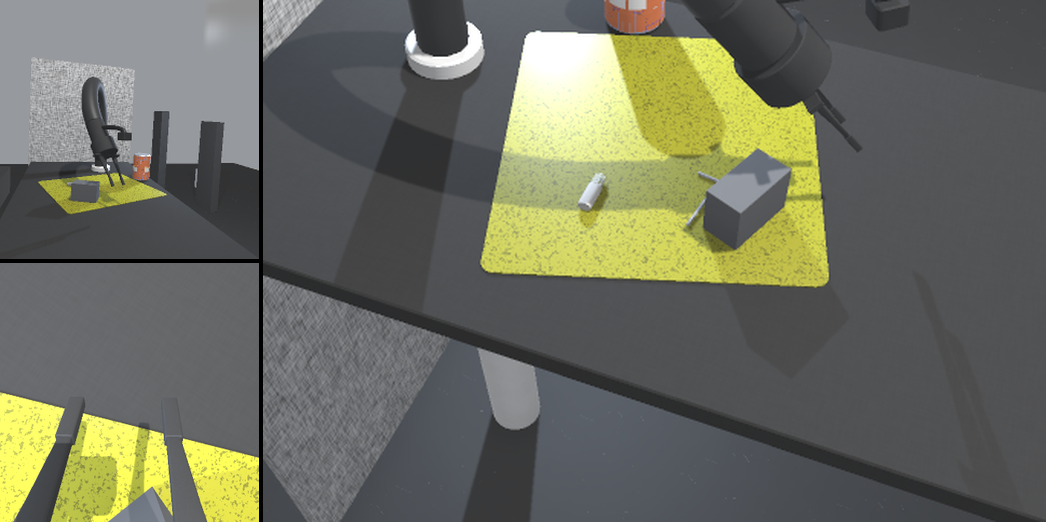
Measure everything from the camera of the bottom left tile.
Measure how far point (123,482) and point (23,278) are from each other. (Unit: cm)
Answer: Roughly 17.7 centimetres.
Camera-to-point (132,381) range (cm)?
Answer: Roughly 20.3 centimetres.
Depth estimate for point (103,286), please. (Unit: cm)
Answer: Roughly 19.8 centimetres.
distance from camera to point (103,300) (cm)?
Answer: Roughly 19.8 centimetres.
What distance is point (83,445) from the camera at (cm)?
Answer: Roughly 20.1 centimetres.
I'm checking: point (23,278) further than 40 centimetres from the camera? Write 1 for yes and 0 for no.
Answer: 0
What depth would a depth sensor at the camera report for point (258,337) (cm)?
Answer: Roughly 20.7 centimetres.
